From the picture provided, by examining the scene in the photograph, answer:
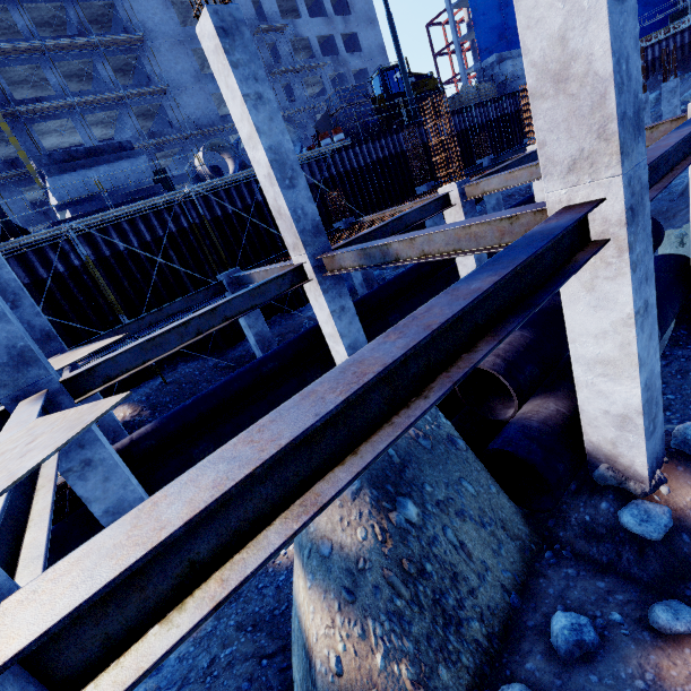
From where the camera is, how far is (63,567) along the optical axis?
1247 millimetres

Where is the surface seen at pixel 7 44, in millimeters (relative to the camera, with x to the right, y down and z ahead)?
(-24959, -22189, 26387)

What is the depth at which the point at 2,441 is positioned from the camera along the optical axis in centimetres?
302

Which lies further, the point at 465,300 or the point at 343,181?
the point at 343,181

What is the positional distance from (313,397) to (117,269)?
1425 centimetres

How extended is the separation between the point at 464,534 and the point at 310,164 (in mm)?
17528

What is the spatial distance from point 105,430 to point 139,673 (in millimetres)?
10056

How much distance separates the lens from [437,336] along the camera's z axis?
216cm

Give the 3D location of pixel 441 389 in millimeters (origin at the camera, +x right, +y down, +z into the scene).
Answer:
(541, 249, 2047)

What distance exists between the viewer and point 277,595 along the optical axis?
220 inches

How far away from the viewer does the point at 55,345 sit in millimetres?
8688

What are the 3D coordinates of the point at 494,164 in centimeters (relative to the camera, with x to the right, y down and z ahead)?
(558, -677, 1364)

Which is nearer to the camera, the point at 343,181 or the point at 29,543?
the point at 29,543

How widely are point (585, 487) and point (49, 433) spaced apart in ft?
18.9

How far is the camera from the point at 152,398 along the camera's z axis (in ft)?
40.6

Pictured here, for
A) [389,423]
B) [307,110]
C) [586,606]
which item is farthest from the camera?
[307,110]

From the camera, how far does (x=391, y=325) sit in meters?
11.2

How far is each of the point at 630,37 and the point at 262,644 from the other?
24.6 feet

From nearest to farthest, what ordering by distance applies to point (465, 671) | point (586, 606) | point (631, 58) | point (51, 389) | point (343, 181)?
1. point (631, 58)
2. point (465, 671)
3. point (586, 606)
4. point (51, 389)
5. point (343, 181)

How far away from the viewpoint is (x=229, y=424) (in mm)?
8411

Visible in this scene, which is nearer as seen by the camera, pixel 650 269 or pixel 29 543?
pixel 29 543

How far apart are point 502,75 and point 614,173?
3124 cm

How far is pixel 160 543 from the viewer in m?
1.18
